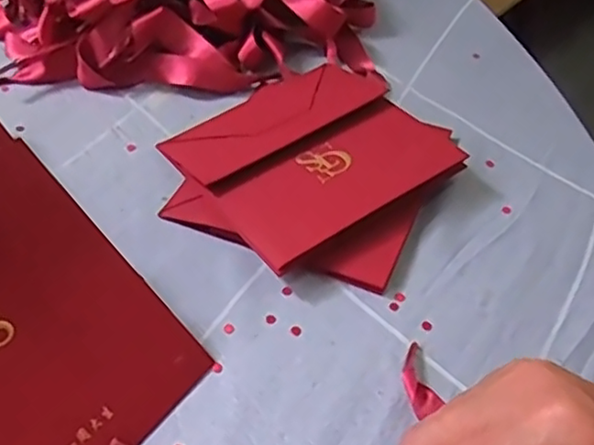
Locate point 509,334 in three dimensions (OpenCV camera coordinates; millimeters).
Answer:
(109, 58, 335)

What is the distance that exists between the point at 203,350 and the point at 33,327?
78 millimetres

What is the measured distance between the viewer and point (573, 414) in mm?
195

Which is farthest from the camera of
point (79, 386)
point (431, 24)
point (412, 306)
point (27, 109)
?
point (431, 24)

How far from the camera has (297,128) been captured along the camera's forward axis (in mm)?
408

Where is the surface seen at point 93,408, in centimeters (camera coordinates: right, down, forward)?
(-8.8, 8.1, 28.6)

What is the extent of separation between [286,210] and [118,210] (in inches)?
3.99

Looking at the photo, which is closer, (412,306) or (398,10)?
(412,306)

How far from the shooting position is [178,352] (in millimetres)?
309

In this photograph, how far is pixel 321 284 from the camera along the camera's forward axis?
35.4cm

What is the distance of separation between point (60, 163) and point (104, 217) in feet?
0.196

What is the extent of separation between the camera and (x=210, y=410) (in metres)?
0.305

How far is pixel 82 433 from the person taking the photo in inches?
11.07

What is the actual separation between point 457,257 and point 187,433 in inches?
6.91

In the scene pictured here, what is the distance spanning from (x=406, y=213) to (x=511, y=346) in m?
0.097

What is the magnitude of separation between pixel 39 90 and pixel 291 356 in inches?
10.97

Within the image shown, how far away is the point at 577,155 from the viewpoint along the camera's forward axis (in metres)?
0.431

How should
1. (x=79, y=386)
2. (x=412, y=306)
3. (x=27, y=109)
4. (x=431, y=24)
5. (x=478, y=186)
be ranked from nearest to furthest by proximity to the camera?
(x=79, y=386), (x=412, y=306), (x=478, y=186), (x=27, y=109), (x=431, y=24)

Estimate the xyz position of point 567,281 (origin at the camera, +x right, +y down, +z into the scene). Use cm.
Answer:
(14.9, 3.3, 35.8)

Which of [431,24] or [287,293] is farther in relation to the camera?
[431,24]

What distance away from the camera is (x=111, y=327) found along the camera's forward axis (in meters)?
0.298

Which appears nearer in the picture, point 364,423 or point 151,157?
point 364,423

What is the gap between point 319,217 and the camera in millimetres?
359
